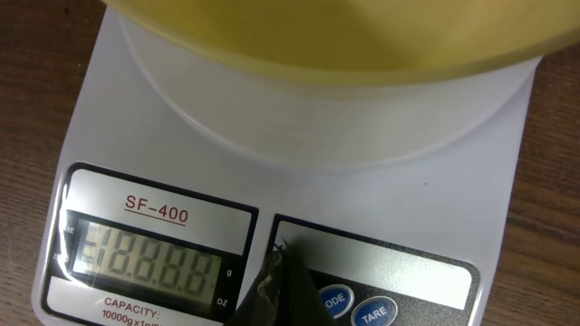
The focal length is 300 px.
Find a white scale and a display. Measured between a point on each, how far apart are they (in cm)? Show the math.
White scale: at (174, 209), depth ≈ 10.0 cm
Display: at (120, 254), depth ≈ 10.2 cm
Gap across the image ≈ 2.6 cm
Depth gap = 10.2 − 10.0 = 0.2 cm
Total distance = √(gap across the image² + depth gap²) = √(2.6² + 0.2²) = 2.6 cm
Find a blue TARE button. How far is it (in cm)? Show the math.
Pixel: (375, 311)
Edges: (353, 311), (397, 311)
Size in the image = 397 − 353 = 44 px
Physical size ≈ 1.4 cm
Distance = focal length × physical size / size in the image = 300 × 1.4 / 44 = 9.5 cm
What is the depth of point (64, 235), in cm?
10.3
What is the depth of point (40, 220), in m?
0.123
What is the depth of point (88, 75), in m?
0.105
